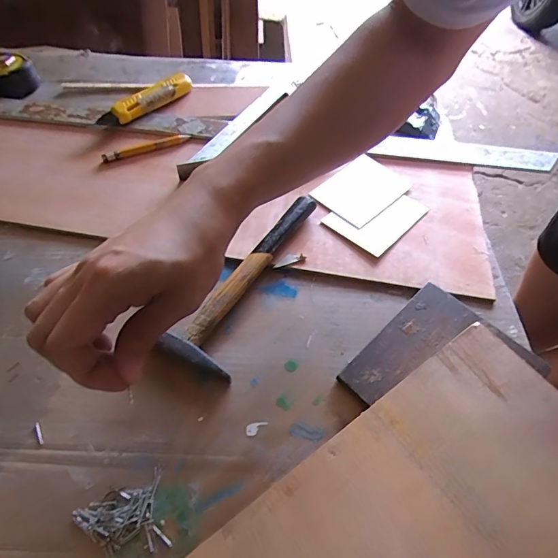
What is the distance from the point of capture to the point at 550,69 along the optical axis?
223.4cm

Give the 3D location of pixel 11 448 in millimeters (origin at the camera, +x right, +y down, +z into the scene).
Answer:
(-184, 116, 270)

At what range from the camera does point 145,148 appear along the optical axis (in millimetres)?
454

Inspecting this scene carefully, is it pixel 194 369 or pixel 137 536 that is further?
pixel 194 369

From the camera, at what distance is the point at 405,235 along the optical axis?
0.395m

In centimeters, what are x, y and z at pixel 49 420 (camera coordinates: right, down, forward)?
(-16.4, 10.1, 28.2)

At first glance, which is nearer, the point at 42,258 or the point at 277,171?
the point at 277,171

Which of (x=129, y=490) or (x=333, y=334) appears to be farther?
(x=333, y=334)

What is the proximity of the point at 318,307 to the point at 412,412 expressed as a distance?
0.119 m

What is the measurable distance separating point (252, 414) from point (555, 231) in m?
0.516

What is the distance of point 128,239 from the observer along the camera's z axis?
219 mm

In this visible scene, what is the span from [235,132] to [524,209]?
4.894ft

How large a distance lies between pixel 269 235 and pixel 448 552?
26.7 cm

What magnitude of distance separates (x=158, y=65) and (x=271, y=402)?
0.519 m

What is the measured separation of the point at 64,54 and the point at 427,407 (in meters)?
0.662

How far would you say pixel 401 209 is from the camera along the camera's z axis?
421mm

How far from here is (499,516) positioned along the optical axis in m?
0.231

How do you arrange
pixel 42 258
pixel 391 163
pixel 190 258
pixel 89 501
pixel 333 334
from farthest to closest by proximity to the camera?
pixel 391 163 → pixel 42 258 → pixel 333 334 → pixel 89 501 → pixel 190 258

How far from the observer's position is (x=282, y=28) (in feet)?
6.068

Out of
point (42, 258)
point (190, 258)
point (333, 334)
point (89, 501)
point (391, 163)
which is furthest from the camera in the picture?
point (391, 163)

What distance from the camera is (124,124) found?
1.543ft

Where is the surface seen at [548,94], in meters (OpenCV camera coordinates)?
(1.448, -0.994, 2.122)

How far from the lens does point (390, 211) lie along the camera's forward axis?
16.39 inches
